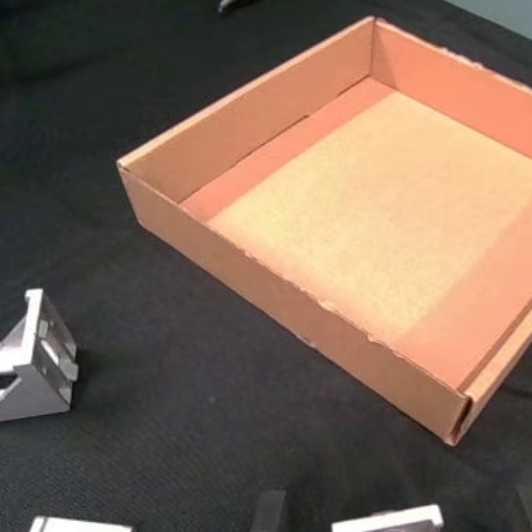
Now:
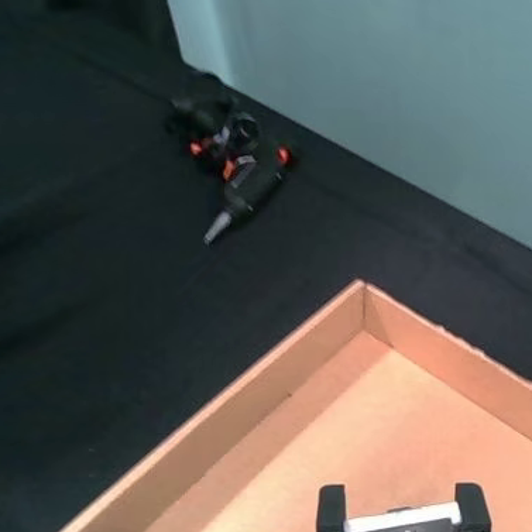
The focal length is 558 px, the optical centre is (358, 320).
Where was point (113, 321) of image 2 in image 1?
[137, 64]
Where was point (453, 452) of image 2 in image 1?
[454, 157]
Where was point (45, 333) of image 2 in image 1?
[74, 70]
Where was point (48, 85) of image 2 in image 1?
out of view
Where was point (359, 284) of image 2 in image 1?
[369, 19]
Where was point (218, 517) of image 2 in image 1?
[252, 189]
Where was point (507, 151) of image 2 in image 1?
[487, 7]
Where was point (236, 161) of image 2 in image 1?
out of view
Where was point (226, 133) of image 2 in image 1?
out of view
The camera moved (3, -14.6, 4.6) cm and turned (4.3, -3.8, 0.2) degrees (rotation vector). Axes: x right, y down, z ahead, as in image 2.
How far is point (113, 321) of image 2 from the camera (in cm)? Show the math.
In image 1: (137, 64)
Lens distortion: small
With the camera's turn undone = (137, 64) rotated by (-4.3, 3.8, -0.2) degrees = (184, 119)
Disparity in y = 119 - 321 = -202 px
Pixels from centre = 119 - 320 = -201 px
Depth = (focal length * move down - pixels from centre * move ahead) / disparity = (558 * (-14.6) - (-201) * 4.6) / (-202) = (-8146.8 - (-924.6)) / (-202) = -7222.2 / (-202) = 35.8 cm
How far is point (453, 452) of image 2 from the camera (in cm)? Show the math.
In image 1: (454, 157)
Lens distortion: small
With the camera's turn undone = (454, 157) rotated by (-4.3, 3.8, -0.2) degrees = (490, 199)
Disparity in y = 199 - 452 = -253 px
Pixels from centre = 199 - 320 = -121 px
Depth = (focal length * move down - pixels from centre * move ahead) / disparity = (558 * (-14.6) - (-121) * 4.6) / (-253) = (-8146.8 - (-556.6)) / (-253) = -7590.2 / (-253) = 30.0 cm
